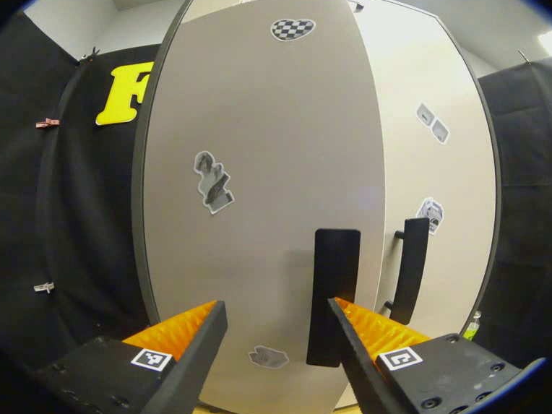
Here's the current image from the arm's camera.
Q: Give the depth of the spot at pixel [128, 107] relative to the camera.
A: approx. 26.9 in
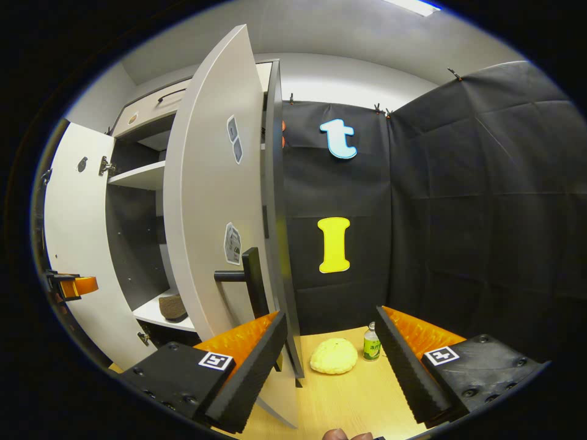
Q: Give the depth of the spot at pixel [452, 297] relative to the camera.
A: approx. 22.6 in
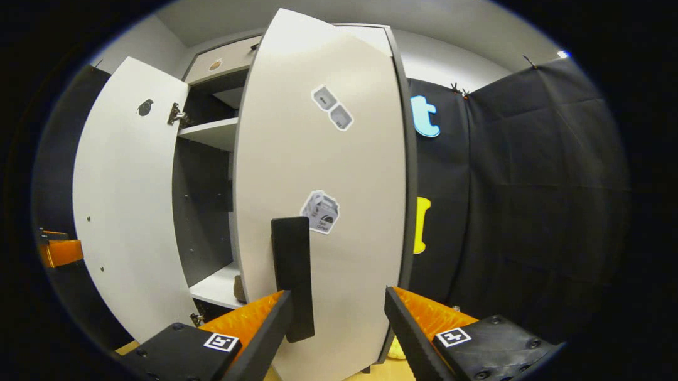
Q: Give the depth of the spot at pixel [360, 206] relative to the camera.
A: approx. 12.0 in
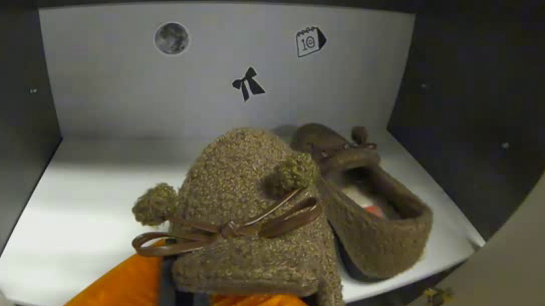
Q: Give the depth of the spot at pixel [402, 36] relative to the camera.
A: approx. 15.9 in
